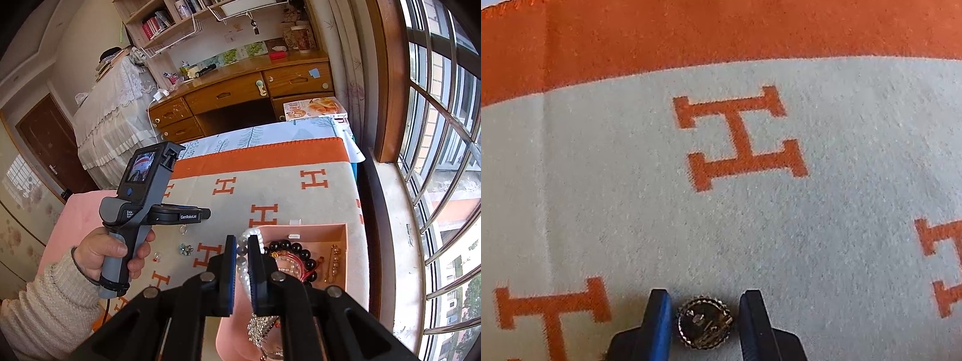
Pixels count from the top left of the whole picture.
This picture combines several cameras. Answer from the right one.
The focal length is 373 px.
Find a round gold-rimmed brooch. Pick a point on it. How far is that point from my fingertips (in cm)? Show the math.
Where the fingertips would meet: pixel (698, 306), depth ≈ 13.1 cm
Round gold-rimmed brooch: pixel (705, 325), depth ≈ 12.4 cm
Forward = object depth - fingertip depth = 12.4 - 13.1 = -0.7 cm
Right of the fingertips ≈ 0.2 cm
Down from the fingertips ≈ 0.5 cm
Total distance = √(forward² + right² + down²) = √((-0.7)² + 0.2² + 0.5²) = 0.9 cm
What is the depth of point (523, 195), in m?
0.140
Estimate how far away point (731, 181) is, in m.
0.143
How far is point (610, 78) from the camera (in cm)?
15.7
